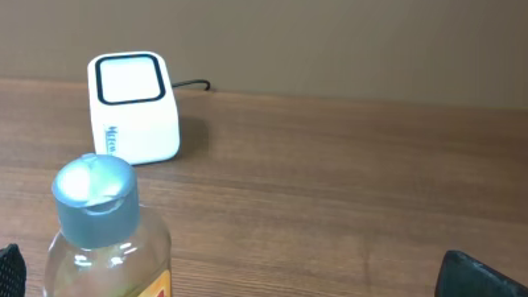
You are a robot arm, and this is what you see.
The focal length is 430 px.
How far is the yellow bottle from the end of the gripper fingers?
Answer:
8.6 centimetres
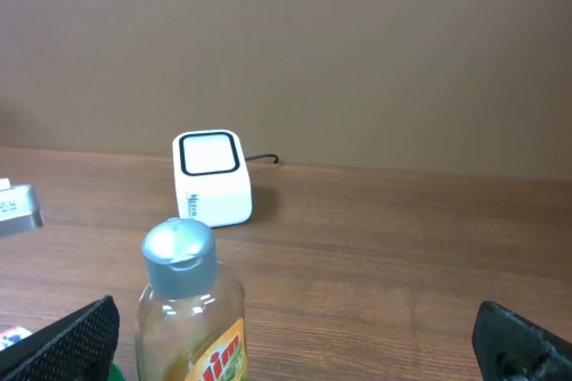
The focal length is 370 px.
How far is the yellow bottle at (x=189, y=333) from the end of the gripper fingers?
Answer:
8.9 centimetres
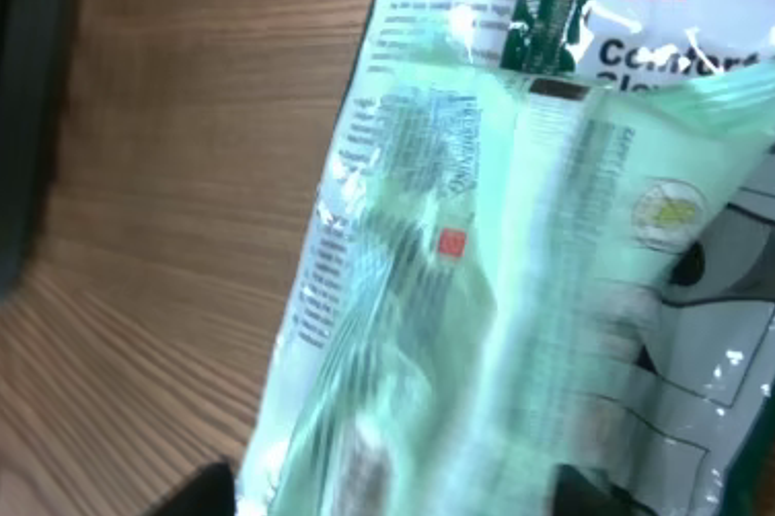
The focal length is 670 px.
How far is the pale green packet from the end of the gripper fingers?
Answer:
5.8 centimetres
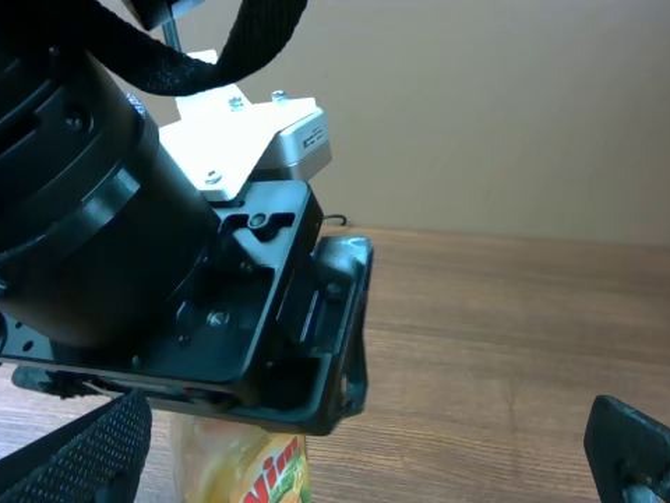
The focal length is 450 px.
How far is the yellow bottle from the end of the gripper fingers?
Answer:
9.5 centimetres
